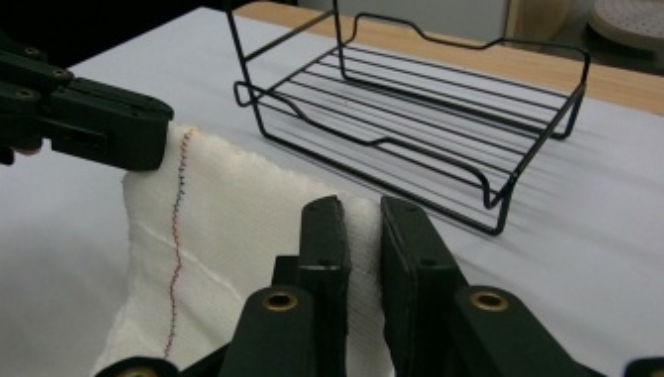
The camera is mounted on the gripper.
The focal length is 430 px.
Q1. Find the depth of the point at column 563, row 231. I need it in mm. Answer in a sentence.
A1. Measured from the camera, the point at column 563, row 231 is 242 mm away.

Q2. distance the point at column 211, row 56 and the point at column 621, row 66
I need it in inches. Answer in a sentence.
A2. Measured point to point, the point at column 211, row 56 and the point at column 621, row 66 are 60.4 in apart.

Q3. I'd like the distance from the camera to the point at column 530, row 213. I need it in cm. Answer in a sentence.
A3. In camera coordinates, the point at column 530, row 213 has a depth of 25.5 cm.

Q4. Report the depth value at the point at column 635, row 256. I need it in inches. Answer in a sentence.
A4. The point at column 635, row 256 lies at roughly 8.8 in from the camera.

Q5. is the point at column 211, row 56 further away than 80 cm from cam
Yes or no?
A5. no

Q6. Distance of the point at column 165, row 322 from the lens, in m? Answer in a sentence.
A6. The distance between the lens and the point at column 165, row 322 is 0.178 m.

